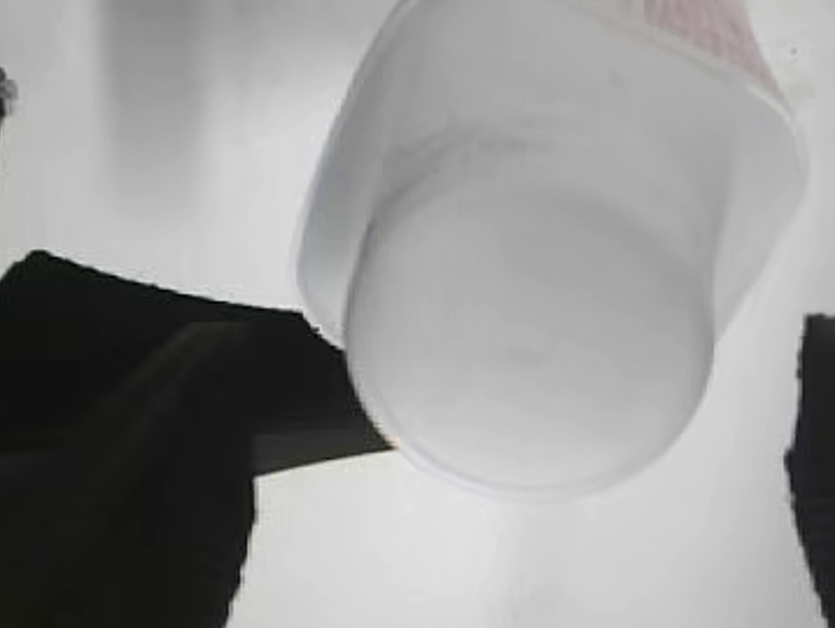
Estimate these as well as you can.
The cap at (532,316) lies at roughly 12 centimetres from the camera.
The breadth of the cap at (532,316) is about 4 centimetres.
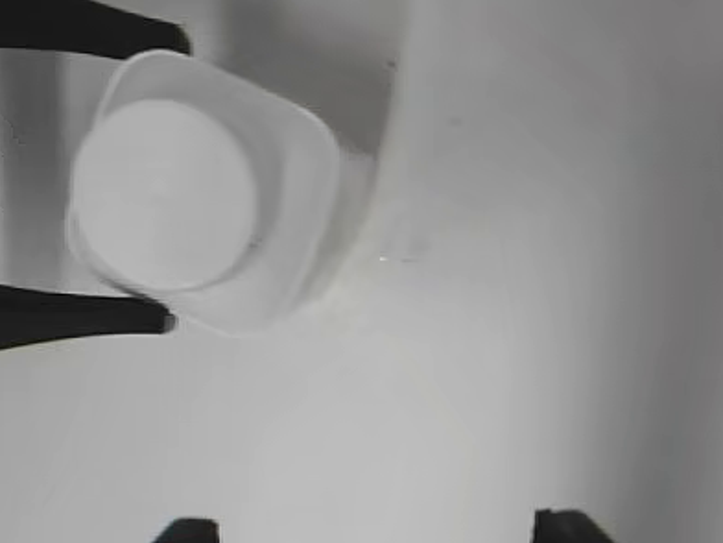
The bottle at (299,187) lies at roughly 20 centimetres from the camera.
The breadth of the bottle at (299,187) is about 6 centimetres.
